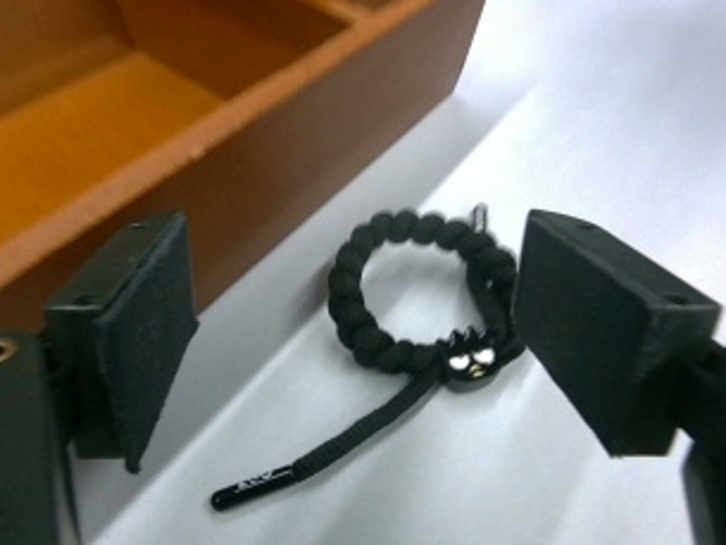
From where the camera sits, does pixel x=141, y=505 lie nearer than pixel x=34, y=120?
Yes
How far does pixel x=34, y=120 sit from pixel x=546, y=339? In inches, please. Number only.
6.9
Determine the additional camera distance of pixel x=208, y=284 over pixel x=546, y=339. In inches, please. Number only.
1.7
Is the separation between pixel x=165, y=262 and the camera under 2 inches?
No
